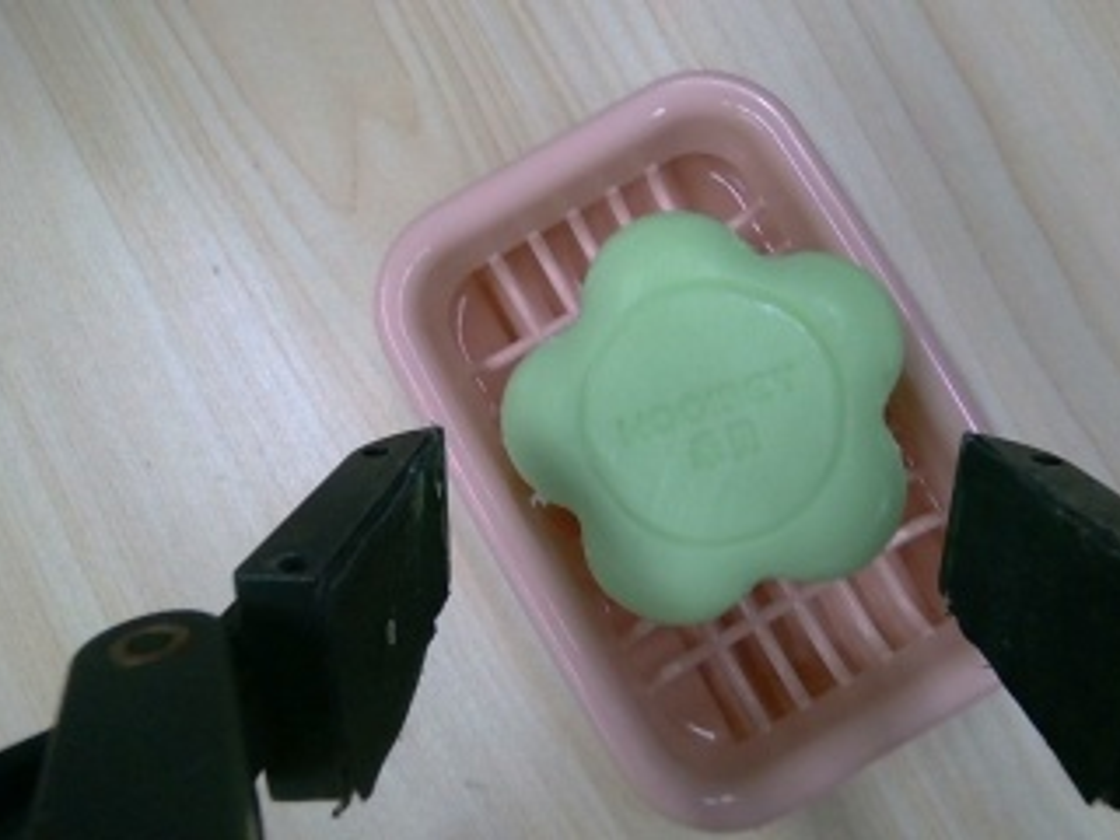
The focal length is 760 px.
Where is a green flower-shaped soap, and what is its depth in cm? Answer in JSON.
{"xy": [691, 418], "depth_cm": 11.1}
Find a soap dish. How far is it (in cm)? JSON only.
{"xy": [750, 705], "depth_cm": 14.1}
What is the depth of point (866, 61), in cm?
16.7
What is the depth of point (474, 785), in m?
0.160
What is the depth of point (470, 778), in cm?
16.0
